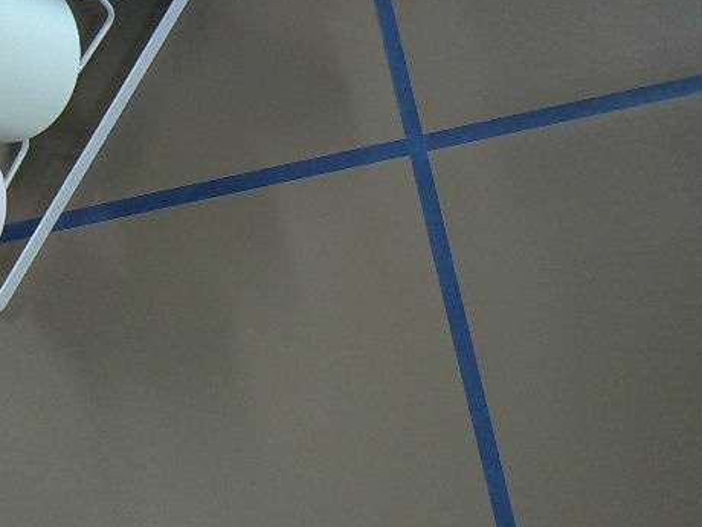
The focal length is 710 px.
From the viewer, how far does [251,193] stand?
0.39 meters

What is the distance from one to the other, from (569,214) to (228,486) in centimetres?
23.5

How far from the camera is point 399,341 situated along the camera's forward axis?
0.39 meters

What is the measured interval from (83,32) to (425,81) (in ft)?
0.64

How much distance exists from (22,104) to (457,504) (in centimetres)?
28.6

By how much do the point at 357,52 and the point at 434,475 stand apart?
9.29 inches

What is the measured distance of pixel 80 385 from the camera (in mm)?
379

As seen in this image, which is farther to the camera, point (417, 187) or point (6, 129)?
point (417, 187)

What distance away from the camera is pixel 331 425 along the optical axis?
0.38 metres

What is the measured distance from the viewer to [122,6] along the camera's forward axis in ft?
1.31

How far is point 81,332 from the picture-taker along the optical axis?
1.254ft

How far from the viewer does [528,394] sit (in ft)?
1.25

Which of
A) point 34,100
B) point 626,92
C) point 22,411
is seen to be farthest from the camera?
point 626,92

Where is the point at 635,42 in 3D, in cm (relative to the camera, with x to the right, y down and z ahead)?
(15.9, -12.4, 40.5)

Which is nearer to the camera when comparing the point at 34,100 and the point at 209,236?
the point at 34,100

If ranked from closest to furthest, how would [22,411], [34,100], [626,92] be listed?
[34,100]
[22,411]
[626,92]

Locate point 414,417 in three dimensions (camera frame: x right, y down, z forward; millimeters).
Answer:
(34, 82, 380)

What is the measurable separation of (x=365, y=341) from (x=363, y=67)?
0.503ft

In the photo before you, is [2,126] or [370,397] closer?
[2,126]

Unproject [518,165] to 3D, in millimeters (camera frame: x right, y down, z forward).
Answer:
(92, -54, 396)

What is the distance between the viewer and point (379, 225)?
15.42 inches

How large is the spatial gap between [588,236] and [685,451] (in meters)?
0.12

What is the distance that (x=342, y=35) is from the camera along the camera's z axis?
404 mm
